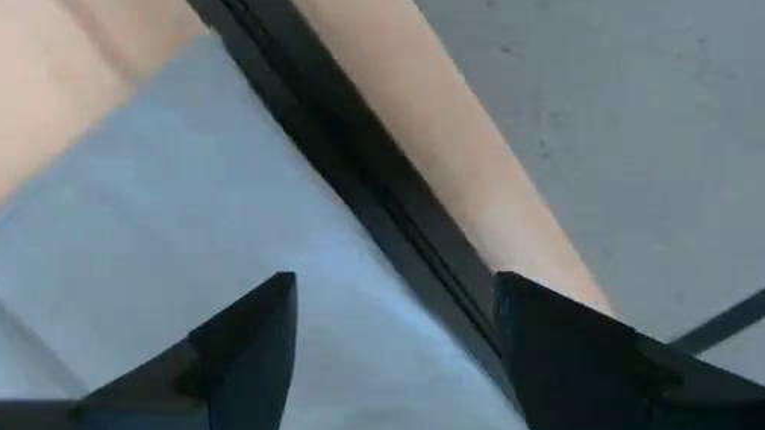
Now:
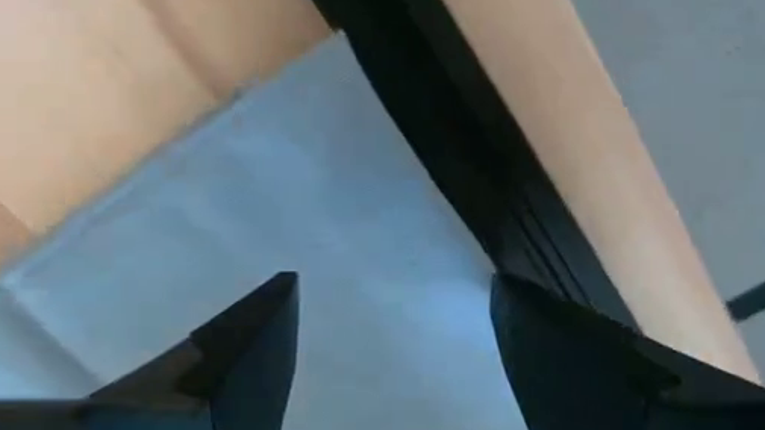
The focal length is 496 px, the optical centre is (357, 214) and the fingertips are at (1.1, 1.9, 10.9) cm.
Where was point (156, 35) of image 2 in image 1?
[80, 32]
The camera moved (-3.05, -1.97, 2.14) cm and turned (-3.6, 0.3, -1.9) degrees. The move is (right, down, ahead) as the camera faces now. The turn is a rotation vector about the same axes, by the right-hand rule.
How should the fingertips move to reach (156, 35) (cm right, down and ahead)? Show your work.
Match in image 1: (80, 32)
Lens distortion: small
Without the rotation = (80, 32) rotated by (3.6, -0.3, 1.9) degrees = (76, -14)
Parallax in x = 76 - 156 = -80 px
Pixels from centre = 76 - 357 = -281 px
Depth = (focal length * move right - pixels from centre * move ahead) / parallax = (496 * (-3.05) - (-281) * 2.14) / (-80) = (-1512.8 - (-601.34)) / (-80) = -911.46 / (-80) = 11.4 cm
Right of the camera = (x - centre x) * depth / focal length = (156 - 357) * 11.4 / 496 = -4.6 cm
Down from the camera = (y - centre y) * depth / focal length = (35 - 214) * 11.4 / 496 = -4.1 cm
Offset = (right, down, depth) - fingertips = (-4.6, -4.1, 11.4) - (1.1, 1.9, 10.9) = (-5.7, -6.0, 0.5) cm
Between the fingers? no
